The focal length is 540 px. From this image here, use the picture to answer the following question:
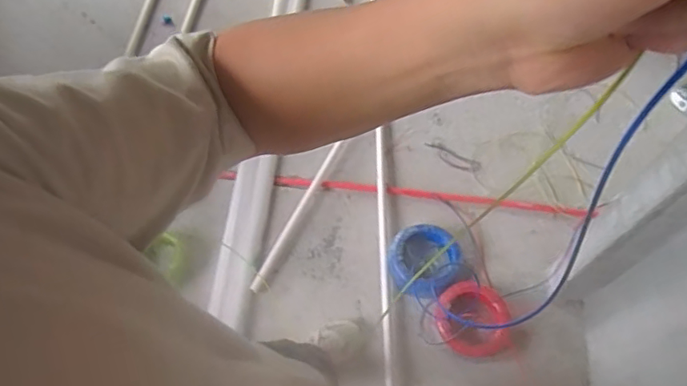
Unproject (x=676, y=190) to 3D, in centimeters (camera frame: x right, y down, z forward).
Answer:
(63.5, -0.5, 104.1)

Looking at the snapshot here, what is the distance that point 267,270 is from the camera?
1629mm

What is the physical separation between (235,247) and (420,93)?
1.443m

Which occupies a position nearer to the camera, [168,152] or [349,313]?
[168,152]

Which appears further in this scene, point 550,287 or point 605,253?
point 550,287

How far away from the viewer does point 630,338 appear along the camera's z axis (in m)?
1.335

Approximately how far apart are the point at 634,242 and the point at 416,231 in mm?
577

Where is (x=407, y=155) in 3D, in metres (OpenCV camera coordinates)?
(0.218, -0.126, 1.845)

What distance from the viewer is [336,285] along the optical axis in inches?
63.82

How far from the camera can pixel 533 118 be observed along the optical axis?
189.0 cm

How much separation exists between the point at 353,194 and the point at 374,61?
1.483 metres

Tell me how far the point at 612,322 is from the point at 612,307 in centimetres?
3.9

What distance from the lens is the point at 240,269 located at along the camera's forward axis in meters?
1.574

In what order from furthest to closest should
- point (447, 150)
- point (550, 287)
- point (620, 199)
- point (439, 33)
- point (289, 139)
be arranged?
point (447, 150) > point (550, 287) > point (620, 199) > point (289, 139) > point (439, 33)

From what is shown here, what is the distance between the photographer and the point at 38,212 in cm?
24.1

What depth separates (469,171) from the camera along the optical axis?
1.809 m

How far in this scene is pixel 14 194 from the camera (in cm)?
23.3

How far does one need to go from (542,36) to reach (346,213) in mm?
1530

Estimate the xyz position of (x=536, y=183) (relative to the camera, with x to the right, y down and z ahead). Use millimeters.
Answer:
(643, -31, 1821)

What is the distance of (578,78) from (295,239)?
4.923ft

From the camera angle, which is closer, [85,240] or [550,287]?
[85,240]

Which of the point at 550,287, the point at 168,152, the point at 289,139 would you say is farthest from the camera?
the point at 550,287

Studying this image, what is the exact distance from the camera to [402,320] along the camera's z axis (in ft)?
5.105
